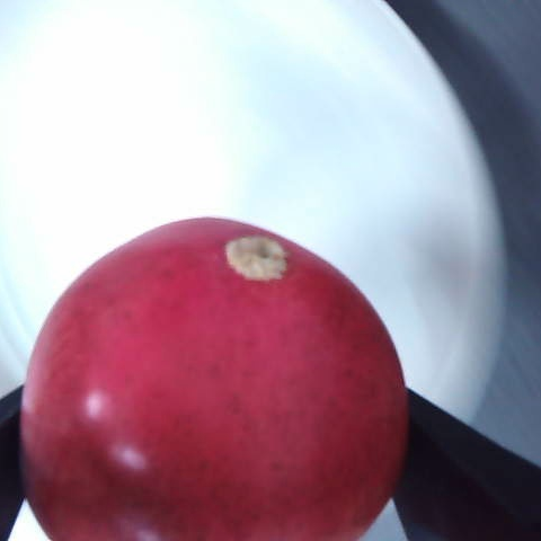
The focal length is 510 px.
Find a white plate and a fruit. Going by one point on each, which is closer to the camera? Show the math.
White plate: pixel (76, 126), depth ≈ 19.7 cm
Fruit: pixel (215, 395), depth ≈ 7.4 cm
Comparison: 7.4 < 19.7
Answer: fruit
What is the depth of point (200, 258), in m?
0.08
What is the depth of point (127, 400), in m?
0.07
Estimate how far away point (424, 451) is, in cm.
8.6
